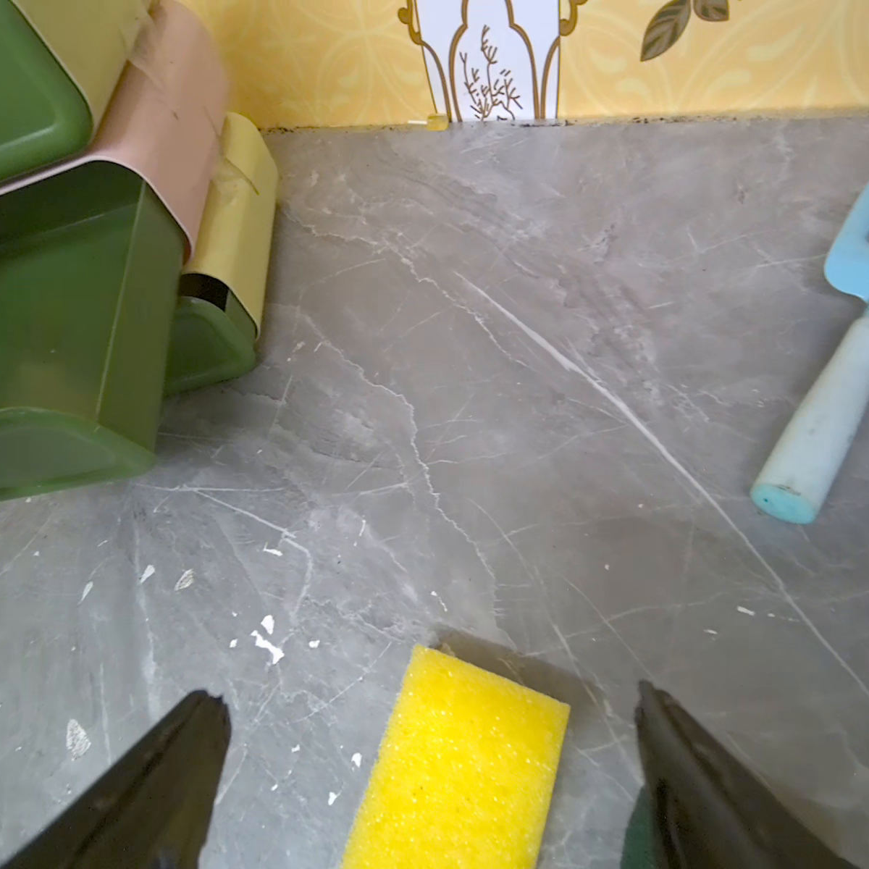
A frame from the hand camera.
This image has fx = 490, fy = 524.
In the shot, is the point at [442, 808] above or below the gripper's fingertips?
Below
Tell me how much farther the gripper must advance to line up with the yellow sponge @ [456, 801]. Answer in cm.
4.9 centimetres
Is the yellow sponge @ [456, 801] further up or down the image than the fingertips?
Down
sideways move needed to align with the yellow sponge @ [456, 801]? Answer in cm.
Right: 1.5 centimetres
